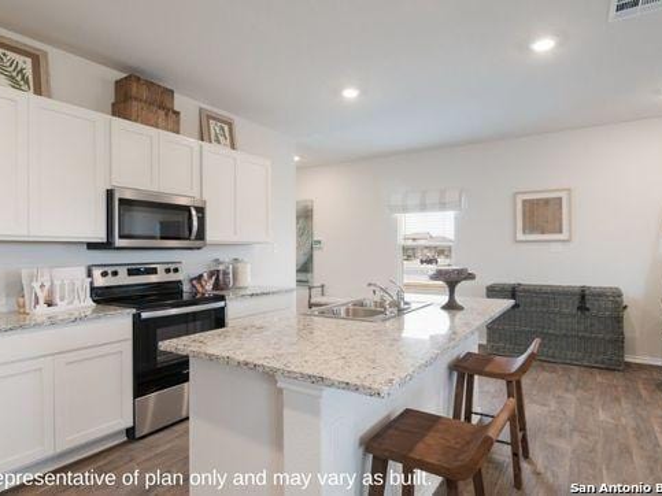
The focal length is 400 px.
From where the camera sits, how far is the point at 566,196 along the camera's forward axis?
4432 millimetres

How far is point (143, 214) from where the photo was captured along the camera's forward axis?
2959mm

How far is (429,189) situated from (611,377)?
292 cm

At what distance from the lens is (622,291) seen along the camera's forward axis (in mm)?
4140

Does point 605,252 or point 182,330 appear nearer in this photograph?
point 182,330

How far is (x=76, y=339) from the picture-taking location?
238 centimetres

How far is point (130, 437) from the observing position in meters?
2.70

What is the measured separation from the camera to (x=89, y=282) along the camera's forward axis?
275 centimetres

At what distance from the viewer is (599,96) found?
3.41m

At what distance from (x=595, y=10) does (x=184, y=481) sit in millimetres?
3432

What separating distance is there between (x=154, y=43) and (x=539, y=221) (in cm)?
417

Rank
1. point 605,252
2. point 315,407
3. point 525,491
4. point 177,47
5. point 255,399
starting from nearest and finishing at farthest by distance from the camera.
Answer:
point 315,407
point 255,399
point 525,491
point 177,47
point 605,252

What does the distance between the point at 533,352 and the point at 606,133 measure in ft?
11.1

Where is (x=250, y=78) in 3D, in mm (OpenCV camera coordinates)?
(-622, -1317, 3186)

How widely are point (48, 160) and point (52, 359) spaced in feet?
3.79

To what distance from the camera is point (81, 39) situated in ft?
8.65

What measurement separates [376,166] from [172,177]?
3.32 metres

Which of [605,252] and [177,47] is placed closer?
[177,47]

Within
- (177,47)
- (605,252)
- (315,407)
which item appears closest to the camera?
(315,407)

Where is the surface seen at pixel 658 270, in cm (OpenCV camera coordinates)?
(337, 23, 400)

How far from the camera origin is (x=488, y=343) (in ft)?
15.0

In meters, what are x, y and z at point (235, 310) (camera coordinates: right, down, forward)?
(-0.76, 0.50, 3.30)

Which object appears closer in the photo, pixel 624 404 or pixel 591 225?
pixel 624 404
